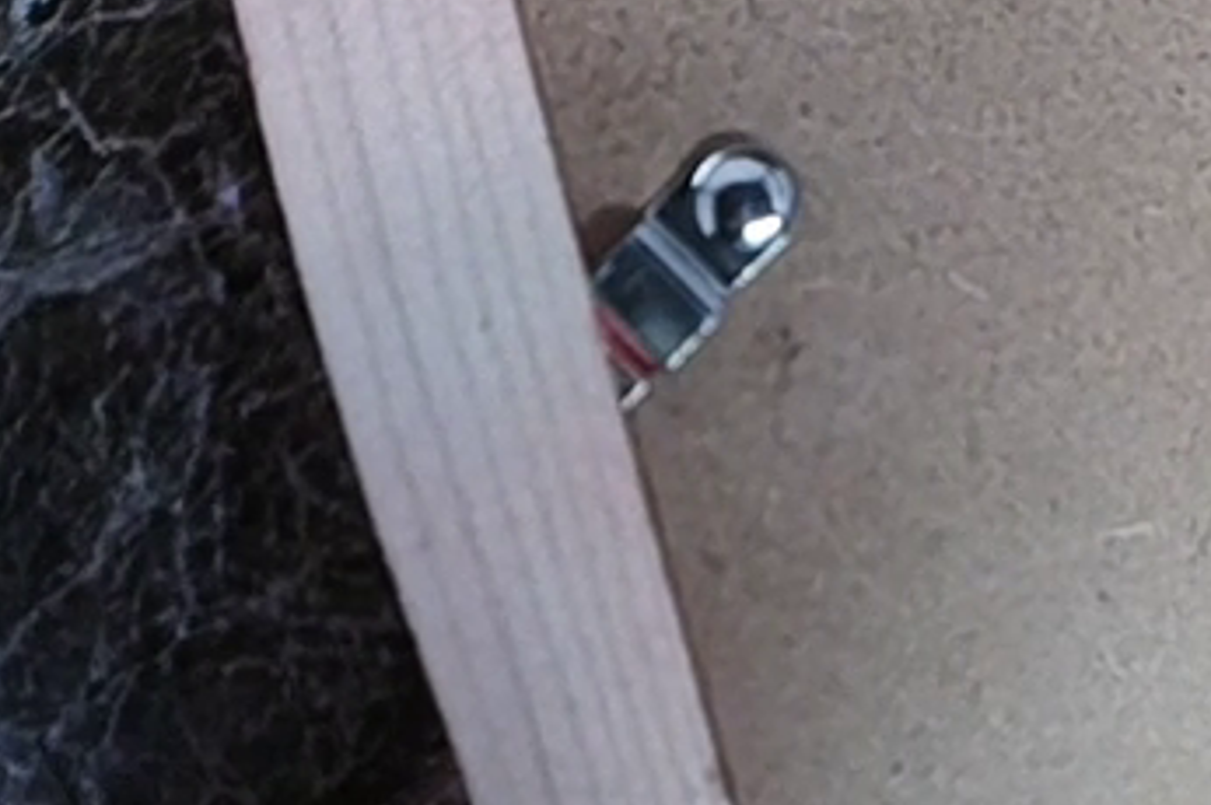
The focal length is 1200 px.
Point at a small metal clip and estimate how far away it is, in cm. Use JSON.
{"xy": [715, 225], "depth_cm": 8.0}
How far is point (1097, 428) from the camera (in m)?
0.090
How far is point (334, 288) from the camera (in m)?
0.073
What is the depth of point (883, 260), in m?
0.084
